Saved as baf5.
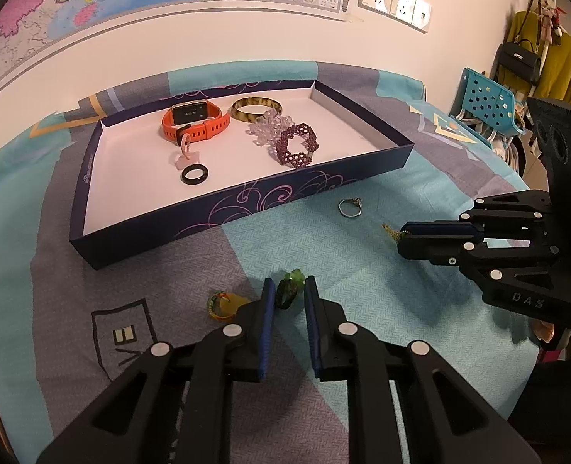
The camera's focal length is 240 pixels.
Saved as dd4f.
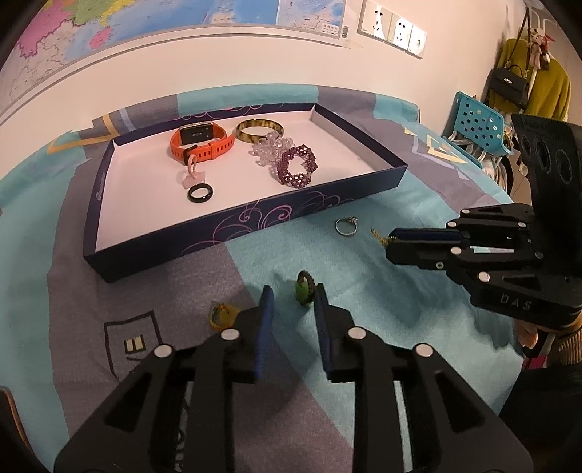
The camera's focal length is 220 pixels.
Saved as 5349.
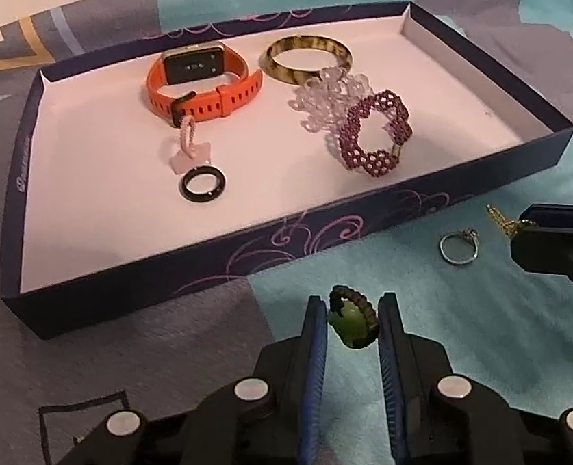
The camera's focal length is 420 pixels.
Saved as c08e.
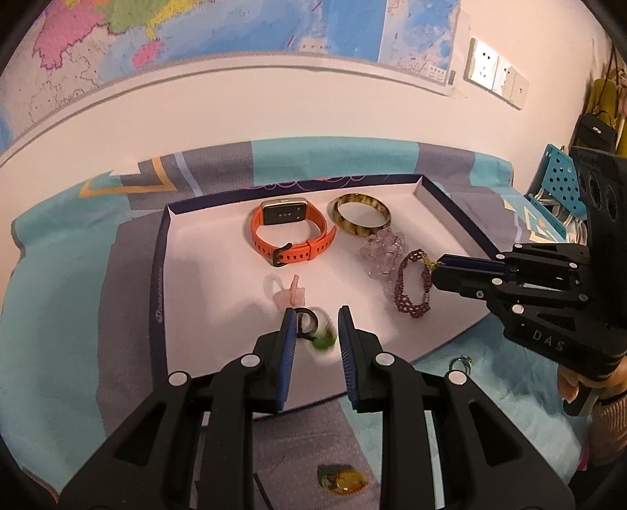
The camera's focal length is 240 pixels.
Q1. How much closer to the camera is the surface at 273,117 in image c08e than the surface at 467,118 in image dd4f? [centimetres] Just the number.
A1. 32.1

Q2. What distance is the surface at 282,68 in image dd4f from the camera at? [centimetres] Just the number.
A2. 31.1

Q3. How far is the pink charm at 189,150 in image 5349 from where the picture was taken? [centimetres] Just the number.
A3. 20.7

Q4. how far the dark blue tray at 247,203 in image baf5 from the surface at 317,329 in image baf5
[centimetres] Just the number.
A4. 9.5

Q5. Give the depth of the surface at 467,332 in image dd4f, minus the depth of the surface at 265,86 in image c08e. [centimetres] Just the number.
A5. -9.5

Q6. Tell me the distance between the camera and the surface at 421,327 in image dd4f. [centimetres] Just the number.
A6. 12.9

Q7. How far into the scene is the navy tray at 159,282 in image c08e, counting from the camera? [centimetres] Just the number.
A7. 14.1

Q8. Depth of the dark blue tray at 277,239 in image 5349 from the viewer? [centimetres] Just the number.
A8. 16.2

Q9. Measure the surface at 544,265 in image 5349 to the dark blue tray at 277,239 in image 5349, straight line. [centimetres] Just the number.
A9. 10.0

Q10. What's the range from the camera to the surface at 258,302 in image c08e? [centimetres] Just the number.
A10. 16.7

